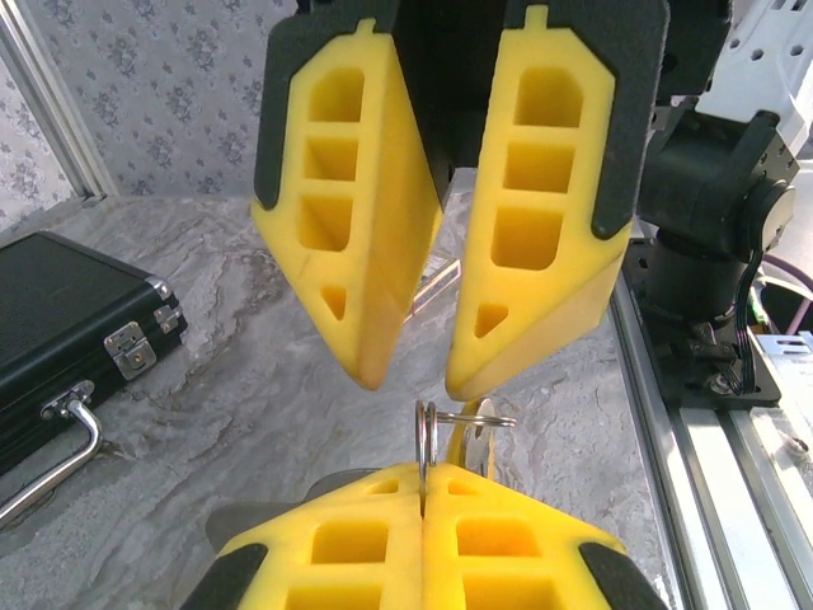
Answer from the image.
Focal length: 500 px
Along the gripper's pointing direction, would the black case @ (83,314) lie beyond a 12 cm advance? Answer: yes
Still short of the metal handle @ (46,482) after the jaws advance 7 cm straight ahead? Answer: yes
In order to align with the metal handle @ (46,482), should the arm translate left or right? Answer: left
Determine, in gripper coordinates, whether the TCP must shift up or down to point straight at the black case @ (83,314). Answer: down
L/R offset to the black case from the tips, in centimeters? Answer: 24.0 to the left
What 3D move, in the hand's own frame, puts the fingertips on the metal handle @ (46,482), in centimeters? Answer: 23.2 to the left, 16.1 down, 15.9 forward
